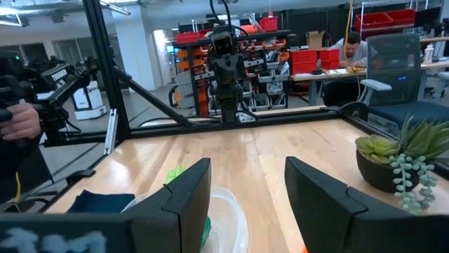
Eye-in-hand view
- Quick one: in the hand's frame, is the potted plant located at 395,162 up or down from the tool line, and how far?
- 4.4 in down
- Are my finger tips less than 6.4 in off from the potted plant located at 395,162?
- no
